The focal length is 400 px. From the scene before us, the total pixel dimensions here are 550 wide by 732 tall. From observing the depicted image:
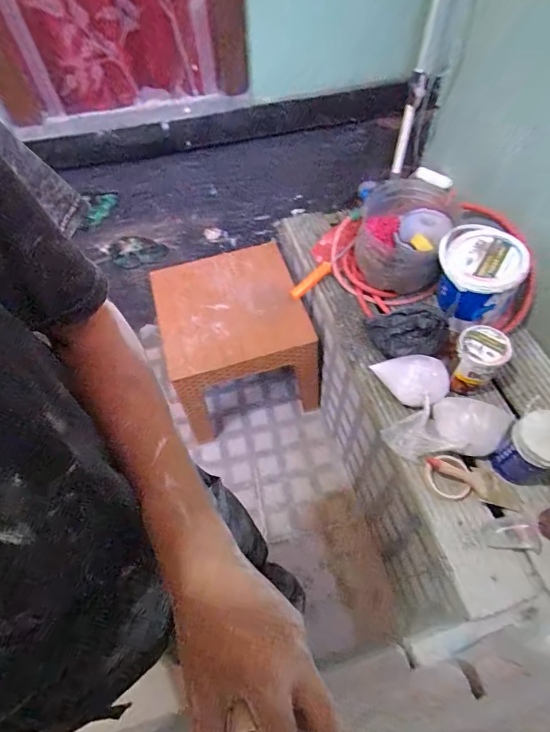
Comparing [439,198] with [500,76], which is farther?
[439,198]

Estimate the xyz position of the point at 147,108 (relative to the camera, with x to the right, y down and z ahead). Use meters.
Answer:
(-0.317, -0.640, 0.988)

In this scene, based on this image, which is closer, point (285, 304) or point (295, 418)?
point (285, 304)

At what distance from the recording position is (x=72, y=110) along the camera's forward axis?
0.966 meters

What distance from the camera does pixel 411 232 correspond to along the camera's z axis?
3.431 ft

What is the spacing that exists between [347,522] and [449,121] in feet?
3.972

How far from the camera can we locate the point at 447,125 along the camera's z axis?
109.8cm

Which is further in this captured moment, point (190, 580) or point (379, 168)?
point (379, 168)

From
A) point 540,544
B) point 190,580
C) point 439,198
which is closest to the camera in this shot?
point 190,580

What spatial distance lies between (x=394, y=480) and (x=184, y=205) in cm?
98.2

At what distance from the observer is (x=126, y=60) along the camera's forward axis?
898 mm

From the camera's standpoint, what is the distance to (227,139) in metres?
1.040

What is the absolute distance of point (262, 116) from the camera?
1018mm

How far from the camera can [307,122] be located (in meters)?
1.074

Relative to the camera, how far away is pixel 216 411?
1585 mm

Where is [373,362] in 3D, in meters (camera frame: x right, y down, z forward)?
(0.249, -0.009, 1.009)

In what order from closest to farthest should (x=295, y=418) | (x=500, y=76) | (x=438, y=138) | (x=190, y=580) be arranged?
(x=190, y=580) < (x=500, y=76) < (x=438, y=138) < (x=295, y=418)

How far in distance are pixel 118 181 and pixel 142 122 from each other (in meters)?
0.166

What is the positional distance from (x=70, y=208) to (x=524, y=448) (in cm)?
82.4

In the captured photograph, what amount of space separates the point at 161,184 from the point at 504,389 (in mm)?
1046

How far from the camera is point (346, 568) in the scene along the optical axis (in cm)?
122.5

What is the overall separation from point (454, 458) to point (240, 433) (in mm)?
865

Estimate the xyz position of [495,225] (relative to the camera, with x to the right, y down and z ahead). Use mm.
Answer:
(530, -338, 958)
